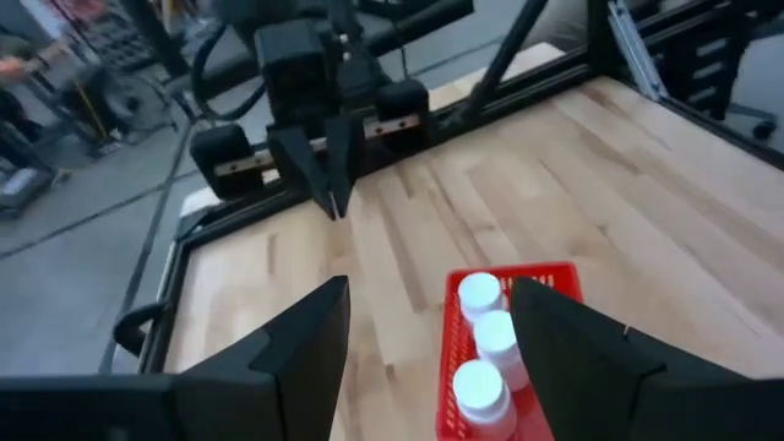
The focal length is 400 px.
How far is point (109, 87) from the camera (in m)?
3.04
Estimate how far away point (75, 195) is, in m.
2.94
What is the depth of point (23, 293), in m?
2.20
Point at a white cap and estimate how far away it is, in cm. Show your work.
Position in the image: (480, 293)
Opposite edges: (461, 303), (500, 284)
Size in pixels = sqrt((500 - 461)^2 + (303 - 284)^2) = 43 px
True size ≈ 3.7 cm
Depth = focal length * true size / size in pixels = 400 * 3.7 / 43 = 34.4 cm
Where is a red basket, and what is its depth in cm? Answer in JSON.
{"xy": [556, 275], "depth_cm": 35.1}
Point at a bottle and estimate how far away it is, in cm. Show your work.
Position in the image: (483, 396)
Opposite edges: (459, 409), (510, 394)
Size in pixels = sqrt((510 - 459)^2 + (409 - 394)^2) = 53 px
True size ≈ 3.8 cm
Depth = focal length * true size / size in pixels = 400 * 3.8 / 53 = 28.7 cm
